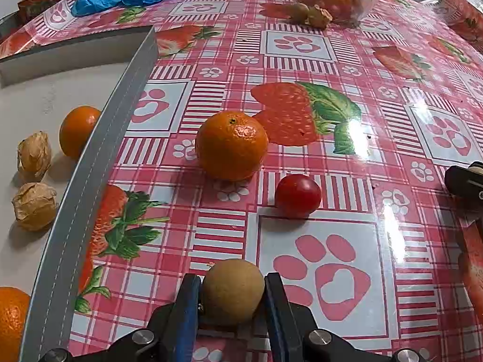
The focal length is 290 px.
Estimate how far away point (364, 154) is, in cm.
17.5
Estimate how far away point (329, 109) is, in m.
0.20
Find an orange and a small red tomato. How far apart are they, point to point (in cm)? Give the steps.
Orange: at (230, 143), depth ~ 14.1 cm
Small red tomato: at (299, 194), depth ~ 13.9 cm
Gap in the image plane ~ 4.2 cm
Depth gap = 14.1 - 13.9 = 0.2 cm
Distance = sqrt(gap in the image plane**2 + depth gap**2) = sqrt(4.2**2 + 0.2**2) = 4.2 cm
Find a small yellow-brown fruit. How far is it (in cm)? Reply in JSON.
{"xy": [34, 202], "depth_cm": 12.6}
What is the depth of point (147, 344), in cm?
7.2
